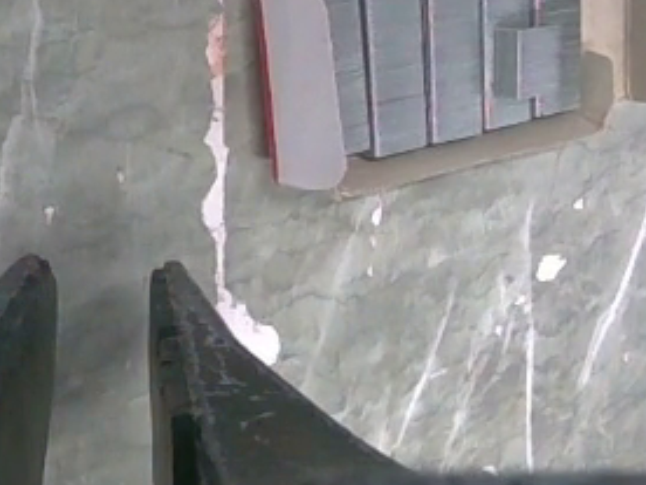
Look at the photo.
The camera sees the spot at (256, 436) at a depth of 0.085 metres.
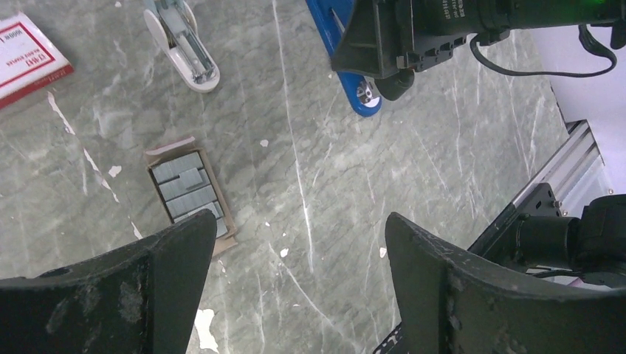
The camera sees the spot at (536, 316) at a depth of 0.050 metres.
